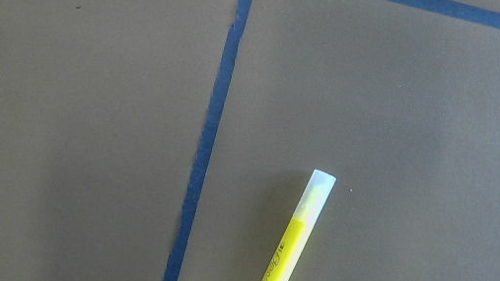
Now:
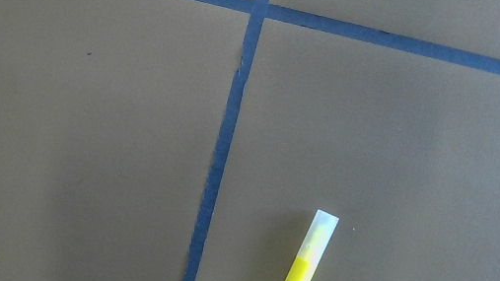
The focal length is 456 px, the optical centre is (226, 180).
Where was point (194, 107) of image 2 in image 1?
[187, 63]
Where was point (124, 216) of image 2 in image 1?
[115, 176]
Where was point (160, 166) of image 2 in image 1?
[151, 124]
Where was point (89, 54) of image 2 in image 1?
[78, 7]
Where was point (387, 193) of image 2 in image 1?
[386, 153]
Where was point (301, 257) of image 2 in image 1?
[296, 218]
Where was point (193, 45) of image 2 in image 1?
out of view
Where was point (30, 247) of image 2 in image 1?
[17, 208]
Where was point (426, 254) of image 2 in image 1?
[426, 216]
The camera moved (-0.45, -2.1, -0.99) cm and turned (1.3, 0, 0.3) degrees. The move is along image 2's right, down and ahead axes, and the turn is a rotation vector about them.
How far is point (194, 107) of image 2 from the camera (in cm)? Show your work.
Same point in image 1: (187, 63)
Lens distortion: small
Without the rotation = (187, 63) rotated by (-1.3, 0, -0.3) degrees = (187, 74)
Shift in y = 74 − 107 = -33 px
Pixels from centre = 74 − 180 = -106 px
Depth = (focal length × move down − pixels from centre × move ahead) ÷ shift = (456 × (-2.1) − (-106) × (-0.99)) ÷ (-33) = (-957.6 − 104.94) ÷ (-33) = -1062.54 ÷ (-33) = 32.2 cm
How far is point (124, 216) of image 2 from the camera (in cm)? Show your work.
Same point in image 1: (115, 176)
Lens distortion: small
Without the rotation = (115, 176) rotated by (-1.3, 0, -0.3) degrees = (115, 187)
Shift in y = 187 − 216 = -29 px
Pixels from centre = 187 − 180 = 7 px
Depth = (focal length × move down − pixels from centre × move ahead) ÷ shift = (456 × (-2.1) − 7 × (-0.99)) ÷ (-29) = (-957.6 − (-6.93)) ÷ (-29) = -950.67 ÷ (-29) = 32.8 cm
